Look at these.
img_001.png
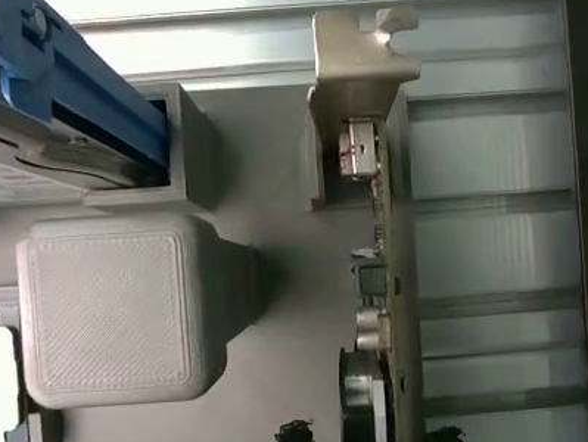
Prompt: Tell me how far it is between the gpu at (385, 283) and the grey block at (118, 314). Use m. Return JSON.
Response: {"result_m": 0.079}

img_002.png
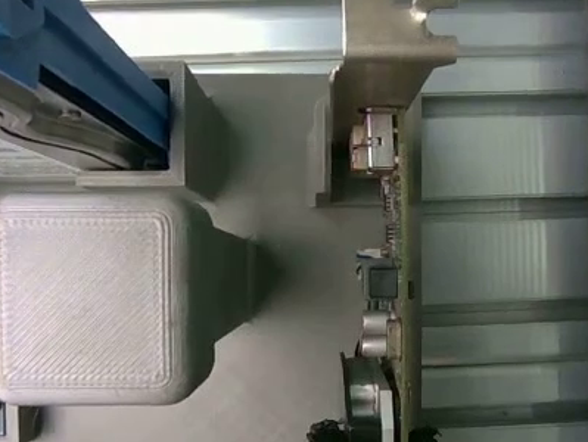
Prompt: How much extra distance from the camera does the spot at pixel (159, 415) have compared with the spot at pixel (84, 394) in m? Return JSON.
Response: {"result_m": 0.137}

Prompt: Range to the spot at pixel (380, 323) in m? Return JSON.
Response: {"result_m": 0.147}

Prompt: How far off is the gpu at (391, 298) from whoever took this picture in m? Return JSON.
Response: {"result_m": 0.144}

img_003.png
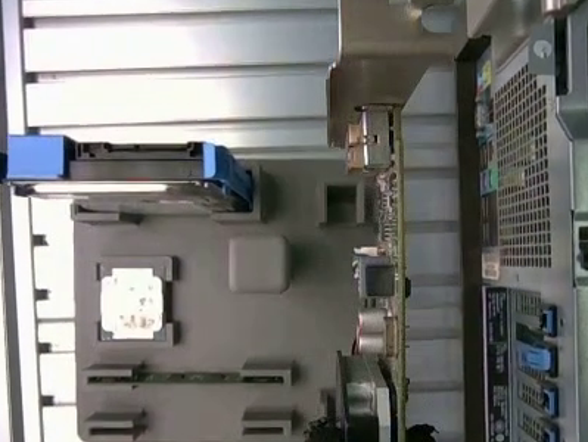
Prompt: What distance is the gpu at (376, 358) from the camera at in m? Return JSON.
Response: {"result_m": 0.147}

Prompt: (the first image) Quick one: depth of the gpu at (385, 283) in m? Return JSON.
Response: {"result_m": 0.148}

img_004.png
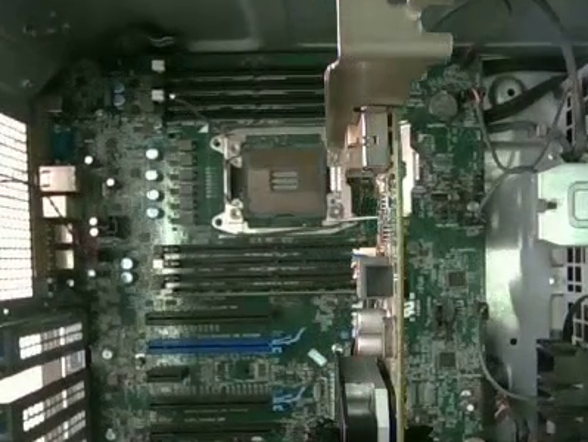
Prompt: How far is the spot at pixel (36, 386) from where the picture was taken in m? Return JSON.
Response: {"result_m": 0.344}

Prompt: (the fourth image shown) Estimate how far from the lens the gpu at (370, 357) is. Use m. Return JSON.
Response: {"result_m": 0.151}

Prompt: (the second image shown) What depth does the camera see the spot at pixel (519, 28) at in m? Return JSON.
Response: {"result_m": 0.221}

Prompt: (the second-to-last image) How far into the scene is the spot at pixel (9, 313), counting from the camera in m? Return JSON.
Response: {"result_m": 0.442}

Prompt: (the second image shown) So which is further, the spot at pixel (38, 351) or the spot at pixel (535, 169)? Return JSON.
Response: {"result": "spot at pixel (535, 169)"}

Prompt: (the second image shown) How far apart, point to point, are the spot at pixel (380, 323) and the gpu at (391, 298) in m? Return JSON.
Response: {"result_m": 0.008}

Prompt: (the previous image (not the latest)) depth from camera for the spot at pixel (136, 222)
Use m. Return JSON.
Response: {"result_m": 0.422}

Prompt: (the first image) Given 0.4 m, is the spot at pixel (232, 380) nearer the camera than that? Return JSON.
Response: {"result": true}

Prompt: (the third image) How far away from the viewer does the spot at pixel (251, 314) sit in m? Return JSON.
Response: {"result_m": 0.423}

